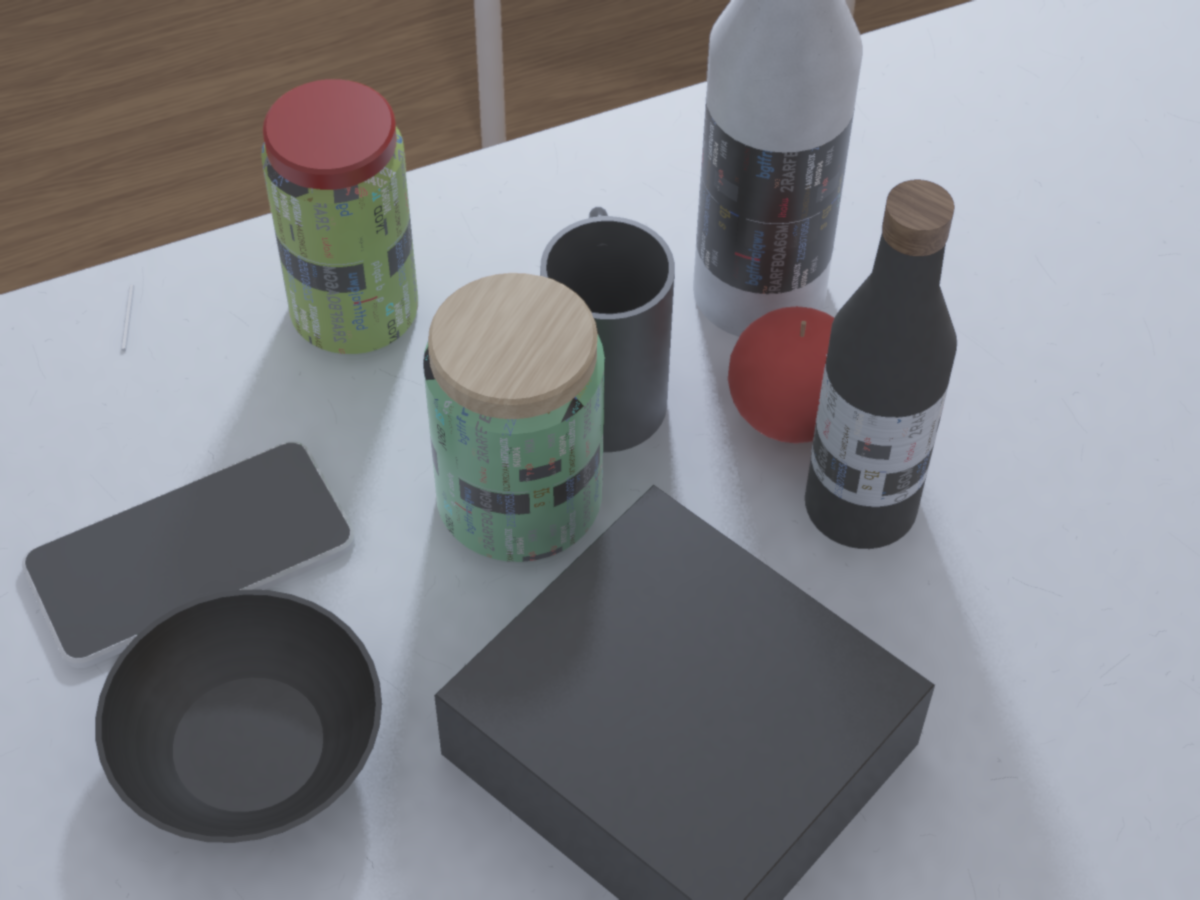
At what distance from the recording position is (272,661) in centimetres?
101.6

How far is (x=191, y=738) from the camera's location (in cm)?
99.7

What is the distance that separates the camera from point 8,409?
43.94 inches

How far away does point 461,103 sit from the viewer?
2.467 m

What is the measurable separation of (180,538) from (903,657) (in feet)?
1.225

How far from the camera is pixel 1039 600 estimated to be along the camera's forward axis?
1051 mm

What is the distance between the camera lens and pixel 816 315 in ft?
3.533

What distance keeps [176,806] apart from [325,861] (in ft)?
0.245

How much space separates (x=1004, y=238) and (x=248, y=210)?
1342 mm

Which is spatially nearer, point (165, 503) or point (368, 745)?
point (368, 745)

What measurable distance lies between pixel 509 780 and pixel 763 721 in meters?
0.121

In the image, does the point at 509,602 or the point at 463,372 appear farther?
the point at 509,602

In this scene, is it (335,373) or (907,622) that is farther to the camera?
(335,373)

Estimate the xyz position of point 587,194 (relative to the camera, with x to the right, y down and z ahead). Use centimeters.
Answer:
(-0.7, -15.0, 121.1)

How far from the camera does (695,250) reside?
114.3 centimetres

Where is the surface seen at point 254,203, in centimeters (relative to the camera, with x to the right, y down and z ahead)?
(-39.8, -28.4, 237.1)

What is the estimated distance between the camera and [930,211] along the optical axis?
0.895 metres
